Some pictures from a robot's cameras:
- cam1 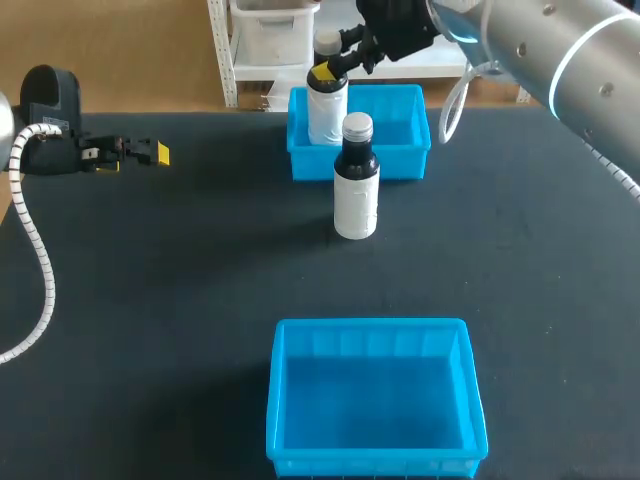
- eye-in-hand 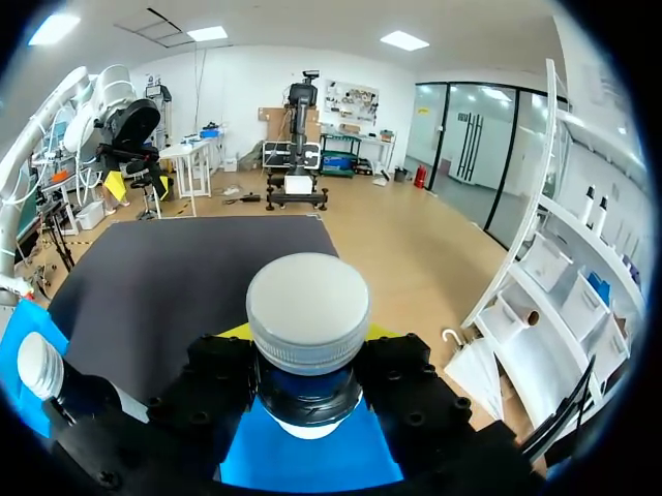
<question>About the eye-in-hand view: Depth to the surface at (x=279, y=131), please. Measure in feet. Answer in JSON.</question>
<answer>{"result_ft": 11.2}</answer>
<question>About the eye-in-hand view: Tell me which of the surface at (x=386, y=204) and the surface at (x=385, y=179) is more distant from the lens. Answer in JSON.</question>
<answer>{"result": "surface at (x=385, y=179)"}</answer>
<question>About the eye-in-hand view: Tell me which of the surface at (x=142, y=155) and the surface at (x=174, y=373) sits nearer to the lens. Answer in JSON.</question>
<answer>{"result": "surface at (x=174, y=373)"}</answer>
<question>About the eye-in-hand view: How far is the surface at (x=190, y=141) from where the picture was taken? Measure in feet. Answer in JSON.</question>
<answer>{"result_ft": 6.2}</answer>
